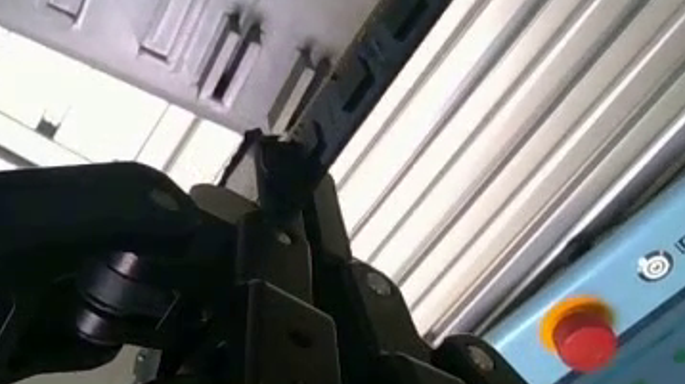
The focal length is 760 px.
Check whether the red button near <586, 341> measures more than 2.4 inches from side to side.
no
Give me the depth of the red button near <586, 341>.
Estimated at 37.1 centimetres.
